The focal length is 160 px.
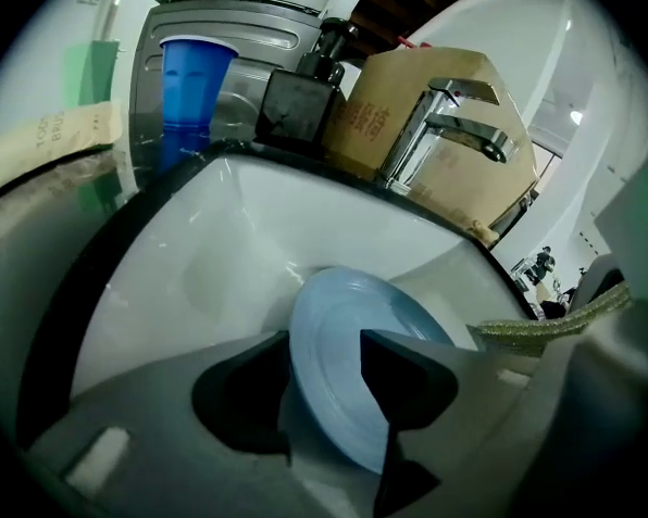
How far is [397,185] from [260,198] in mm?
188

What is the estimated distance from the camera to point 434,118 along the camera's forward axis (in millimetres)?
141

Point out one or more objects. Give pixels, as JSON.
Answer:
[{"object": "plate", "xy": [343, 315]}]

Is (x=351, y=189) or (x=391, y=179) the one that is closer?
(x=351, y=189)

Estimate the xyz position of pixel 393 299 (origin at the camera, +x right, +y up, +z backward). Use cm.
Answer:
(7.6, -4.5, -17.1)

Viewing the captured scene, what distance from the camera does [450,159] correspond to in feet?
0.811

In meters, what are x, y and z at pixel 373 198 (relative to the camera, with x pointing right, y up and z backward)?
(0.059, 0.073, -0.185)

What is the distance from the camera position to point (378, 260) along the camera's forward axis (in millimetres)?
244

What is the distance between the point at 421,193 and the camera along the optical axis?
313mm

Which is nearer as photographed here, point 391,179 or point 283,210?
point 283,210

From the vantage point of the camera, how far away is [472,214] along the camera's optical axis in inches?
14.79

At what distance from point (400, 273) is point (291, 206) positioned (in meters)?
0.214

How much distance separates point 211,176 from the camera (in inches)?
3.92

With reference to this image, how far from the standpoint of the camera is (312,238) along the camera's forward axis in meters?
0.199

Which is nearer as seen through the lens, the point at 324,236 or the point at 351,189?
the point at 351,189

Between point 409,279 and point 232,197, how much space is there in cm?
29.9

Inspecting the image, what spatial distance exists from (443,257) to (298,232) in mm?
271

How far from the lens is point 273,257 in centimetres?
19.3
